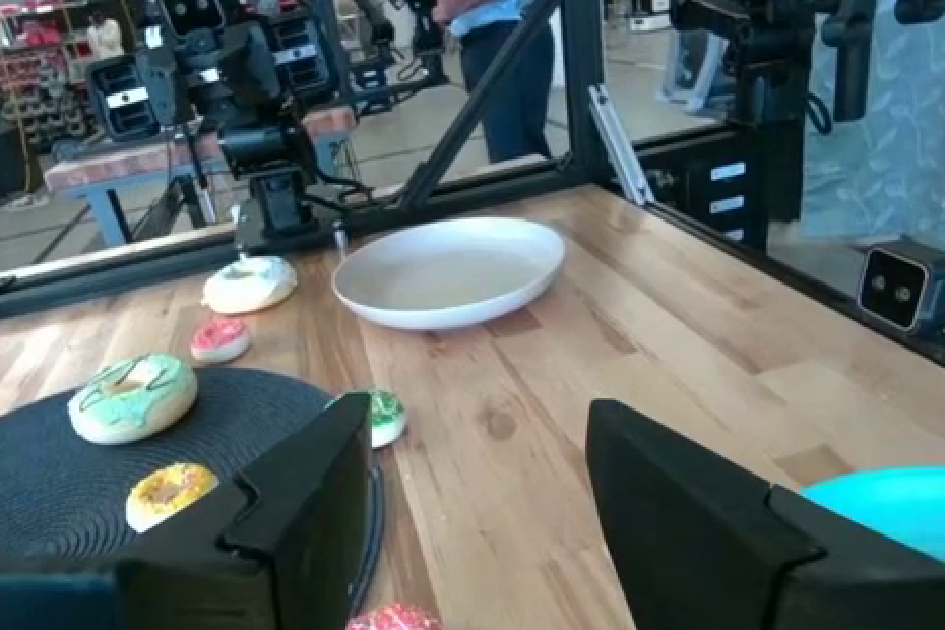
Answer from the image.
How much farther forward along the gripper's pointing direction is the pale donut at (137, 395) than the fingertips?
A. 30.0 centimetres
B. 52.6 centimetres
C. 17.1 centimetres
A
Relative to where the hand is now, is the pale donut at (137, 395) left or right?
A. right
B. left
B
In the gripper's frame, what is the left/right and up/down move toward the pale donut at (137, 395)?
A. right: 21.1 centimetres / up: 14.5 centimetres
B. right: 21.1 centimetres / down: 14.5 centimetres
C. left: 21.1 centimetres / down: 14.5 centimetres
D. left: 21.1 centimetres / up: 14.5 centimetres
C
